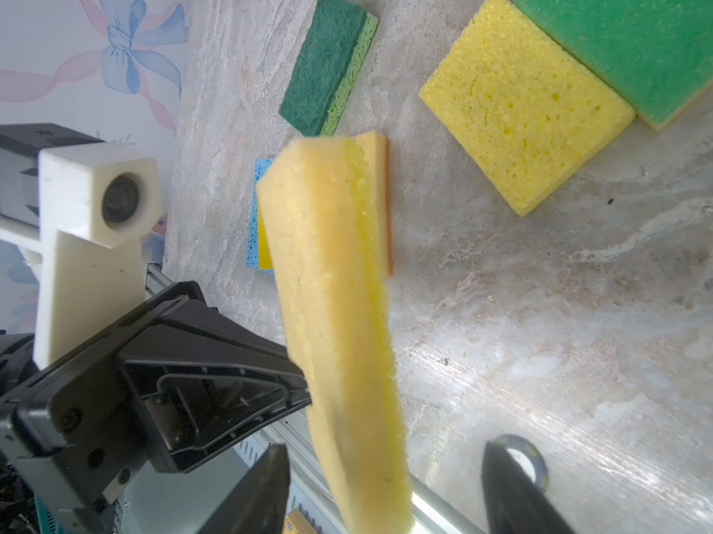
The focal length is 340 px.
Is it accurate to tell a viewer of this photo that the green-faced sponge @ (341, 31) sits on the left side of the yellow sponge @ (528, 110)?

yes

Were this image turned on its side clockwise, would the green-faced sponge @ (341, 31) be shown above or below the yellow sponge @ (528, 110)?

above

